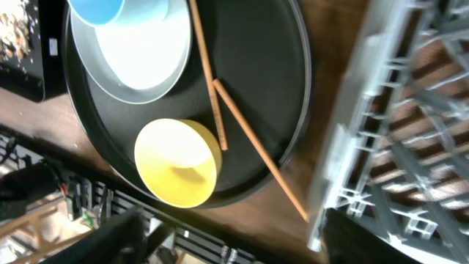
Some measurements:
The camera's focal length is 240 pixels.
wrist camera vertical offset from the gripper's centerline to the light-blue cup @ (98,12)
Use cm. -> 8.2 centimeters up
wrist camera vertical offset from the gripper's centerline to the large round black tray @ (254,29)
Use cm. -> 6.4 centimeters up
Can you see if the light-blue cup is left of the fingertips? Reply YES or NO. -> YES
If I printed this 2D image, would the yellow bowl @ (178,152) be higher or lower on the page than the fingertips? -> higher
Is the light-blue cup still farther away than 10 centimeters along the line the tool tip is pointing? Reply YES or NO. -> YES
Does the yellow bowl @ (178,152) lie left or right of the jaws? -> left
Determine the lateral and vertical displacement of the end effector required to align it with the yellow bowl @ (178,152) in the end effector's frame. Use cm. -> 8.1 centimeters left, 10.3 centimeters down
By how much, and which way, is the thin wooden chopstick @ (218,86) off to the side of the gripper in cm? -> 1.8 centimeters left
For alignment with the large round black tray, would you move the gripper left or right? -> right
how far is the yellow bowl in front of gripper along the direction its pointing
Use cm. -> around 23.3 centimeters
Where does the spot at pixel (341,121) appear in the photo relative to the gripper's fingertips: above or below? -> above
